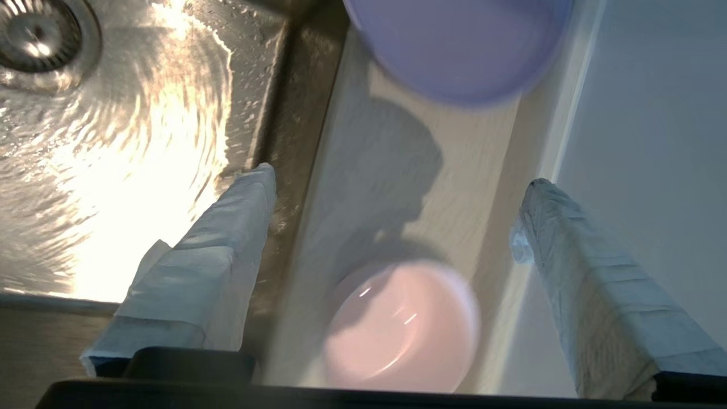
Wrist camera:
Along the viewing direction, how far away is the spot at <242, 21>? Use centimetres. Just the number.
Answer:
44.3
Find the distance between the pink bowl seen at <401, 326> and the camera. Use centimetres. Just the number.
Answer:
31.5
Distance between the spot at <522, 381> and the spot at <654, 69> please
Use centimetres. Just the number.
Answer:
24.7
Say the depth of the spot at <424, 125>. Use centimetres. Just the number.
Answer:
30.5
